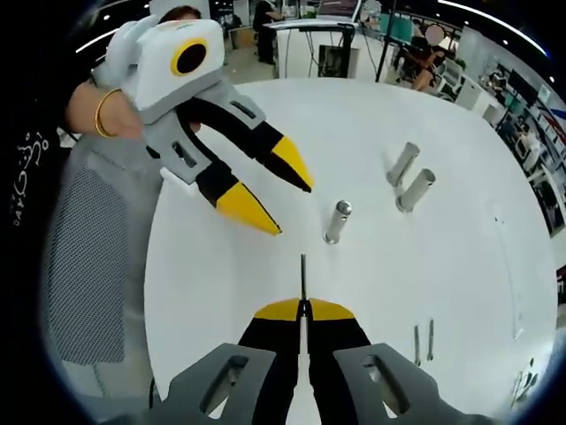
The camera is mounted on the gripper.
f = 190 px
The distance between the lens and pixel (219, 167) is 11.3 centimetres.
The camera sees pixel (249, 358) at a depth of 4.8 centimetres.
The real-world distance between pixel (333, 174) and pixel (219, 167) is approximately 16.1 centimetres.
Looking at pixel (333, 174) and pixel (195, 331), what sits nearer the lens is pixel (195, 331).
